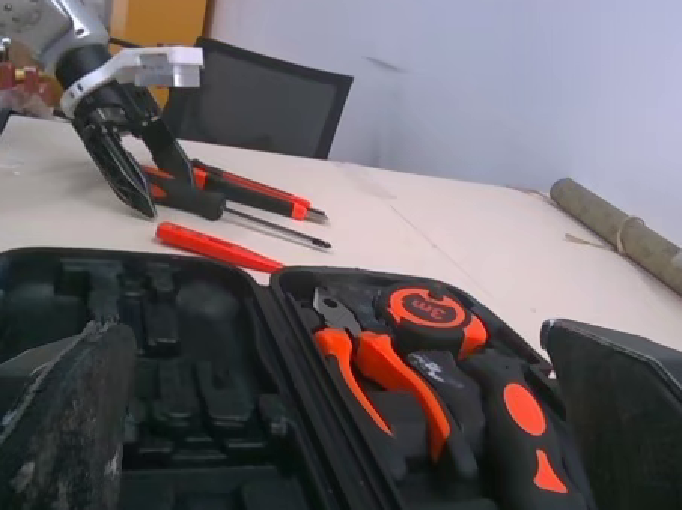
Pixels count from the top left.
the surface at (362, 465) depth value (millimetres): 227
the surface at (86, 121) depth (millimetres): 431
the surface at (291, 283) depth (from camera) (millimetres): 361
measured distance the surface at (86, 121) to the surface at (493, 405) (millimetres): 345
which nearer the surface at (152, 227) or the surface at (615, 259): surface at (152, 227)
